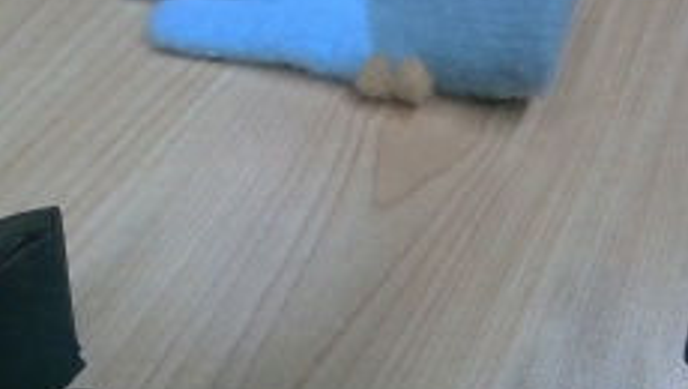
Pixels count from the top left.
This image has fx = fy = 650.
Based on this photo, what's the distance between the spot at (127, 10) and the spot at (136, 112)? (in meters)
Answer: 0.042 m
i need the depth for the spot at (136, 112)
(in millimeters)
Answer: 159 mm
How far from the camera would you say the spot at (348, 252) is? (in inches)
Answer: 5.4 in
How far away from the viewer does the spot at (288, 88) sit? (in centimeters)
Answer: 16.7 cm
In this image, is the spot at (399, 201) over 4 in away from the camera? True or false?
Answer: true
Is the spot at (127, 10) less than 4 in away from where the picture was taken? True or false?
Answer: false
